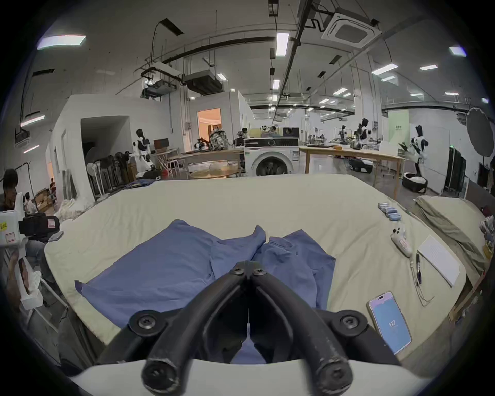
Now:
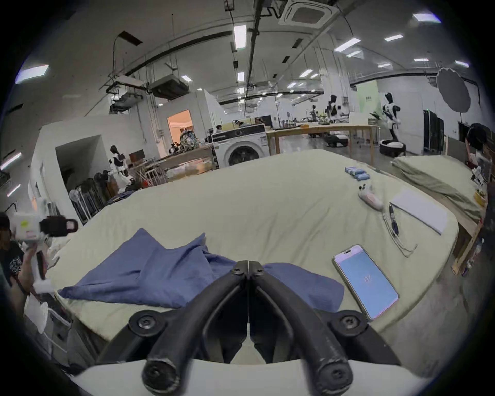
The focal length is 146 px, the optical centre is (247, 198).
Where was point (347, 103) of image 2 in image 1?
[376, 129]
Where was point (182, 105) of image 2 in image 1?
[214, 102]
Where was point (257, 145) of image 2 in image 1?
[288, 159]
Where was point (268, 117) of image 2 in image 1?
[297, 129]
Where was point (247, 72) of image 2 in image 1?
[282, 81]
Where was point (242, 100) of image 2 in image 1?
[273, 107]
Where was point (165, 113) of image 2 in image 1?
[196, 107]
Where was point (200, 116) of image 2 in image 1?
[230, 117]
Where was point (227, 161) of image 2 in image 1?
[255, 169]
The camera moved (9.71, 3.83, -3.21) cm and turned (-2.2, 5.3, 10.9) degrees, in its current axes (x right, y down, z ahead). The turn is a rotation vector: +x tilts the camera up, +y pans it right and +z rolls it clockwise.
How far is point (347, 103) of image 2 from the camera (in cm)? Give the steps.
Same point in image 1: (376, 129)
Lens distortion: too large to triangulate
Depth by eye ≈ 451.4 cm
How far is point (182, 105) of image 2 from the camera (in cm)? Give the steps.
Same point in image 1: (214, 102)
Lens distortion: too large to triangulate
Depth by eye ≈ 522.7 cm
